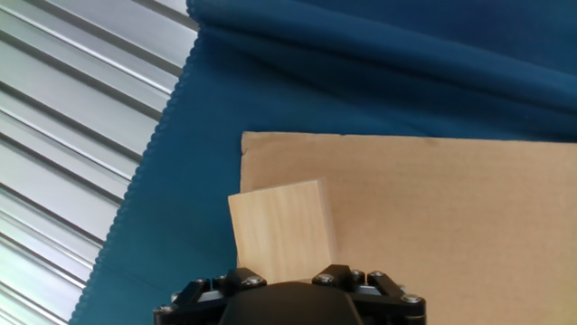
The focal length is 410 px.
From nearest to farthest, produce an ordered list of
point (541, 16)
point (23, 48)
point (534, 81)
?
point (534, 81) → point (541, 16) → point (23, 48)

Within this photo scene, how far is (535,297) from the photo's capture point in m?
0.292

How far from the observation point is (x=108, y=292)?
1.126ft

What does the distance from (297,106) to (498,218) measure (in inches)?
6.68

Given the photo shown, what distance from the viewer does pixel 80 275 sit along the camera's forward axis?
13.68 inches

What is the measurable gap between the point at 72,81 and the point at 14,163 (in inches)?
3.49

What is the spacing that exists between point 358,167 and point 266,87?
0.095 m

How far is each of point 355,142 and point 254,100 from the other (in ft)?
0.284

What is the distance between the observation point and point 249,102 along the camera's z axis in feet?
1.067

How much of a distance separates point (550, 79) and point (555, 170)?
0.068 m

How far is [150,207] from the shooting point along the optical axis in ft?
1.107

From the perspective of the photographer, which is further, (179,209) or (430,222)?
(179,209)

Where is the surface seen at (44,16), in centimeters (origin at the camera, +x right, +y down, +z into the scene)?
(-20.8, -12.4, 35.2)

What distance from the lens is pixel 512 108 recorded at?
290mm

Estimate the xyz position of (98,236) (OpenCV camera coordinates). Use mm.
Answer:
(-160, 62, 345)

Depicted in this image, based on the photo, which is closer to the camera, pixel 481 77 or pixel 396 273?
pixel 481 77

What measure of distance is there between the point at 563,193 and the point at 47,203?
407 millimetres

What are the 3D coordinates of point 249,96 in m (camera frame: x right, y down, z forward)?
(-0.031, -0.052, 0.325)

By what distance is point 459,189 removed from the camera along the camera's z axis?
29.9cm

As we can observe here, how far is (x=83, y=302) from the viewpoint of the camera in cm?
34.7

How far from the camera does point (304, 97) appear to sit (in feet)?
1.047

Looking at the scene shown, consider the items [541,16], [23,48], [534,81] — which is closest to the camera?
[534,81]

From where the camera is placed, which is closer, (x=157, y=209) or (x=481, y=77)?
(x=481, y=77)
